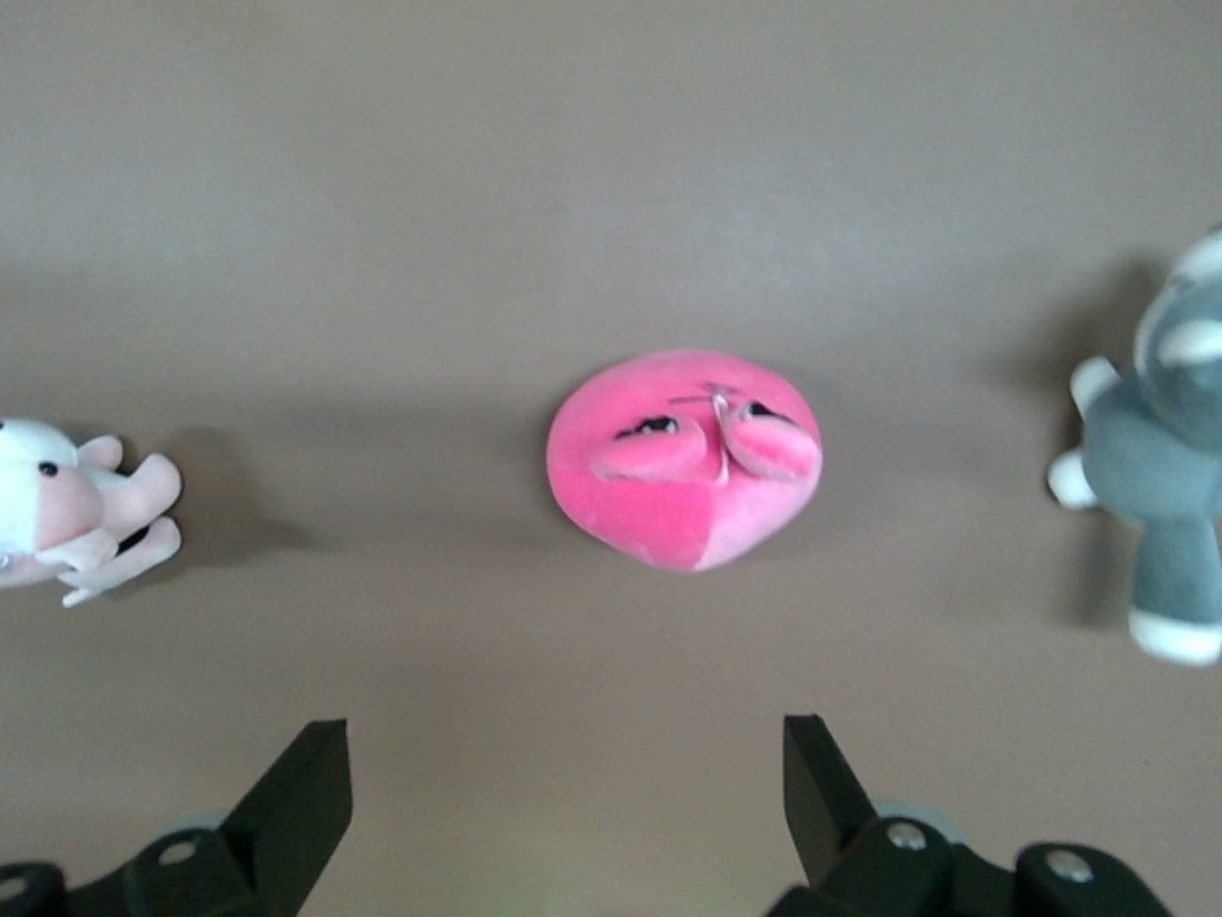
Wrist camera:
**Express the location of the pink toy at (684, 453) relative to the camera as a 3D vector in mm, with the axes being x right, y down, z forward.**
(37, -4, 396)

**so where's the husky plush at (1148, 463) relative to the camera? x, y, z please, in mm, axes x right, y down, z forward.**
(356, 1, 489)

